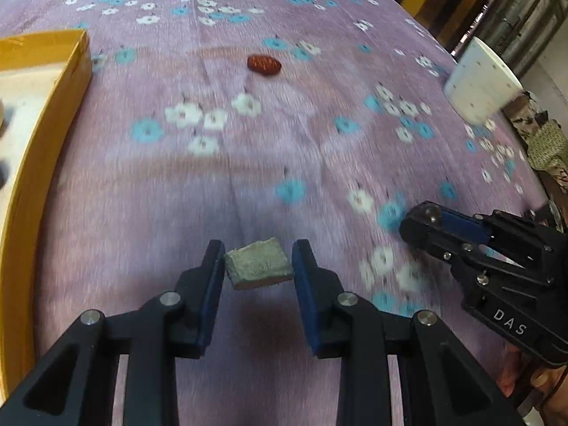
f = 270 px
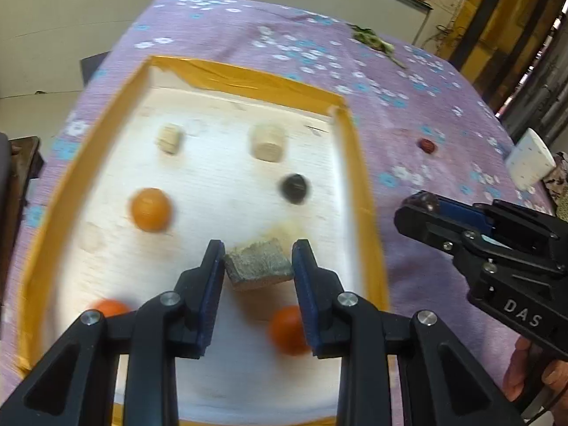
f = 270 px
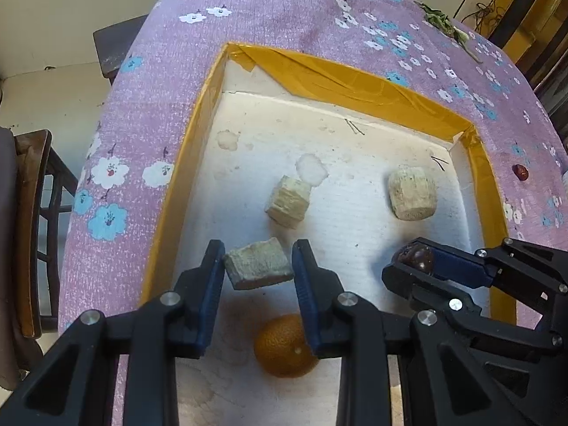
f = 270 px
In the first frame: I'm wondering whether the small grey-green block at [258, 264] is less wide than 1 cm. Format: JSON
{"value": false}
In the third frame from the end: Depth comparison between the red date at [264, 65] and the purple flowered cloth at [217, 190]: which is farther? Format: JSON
{"value": "red date"}
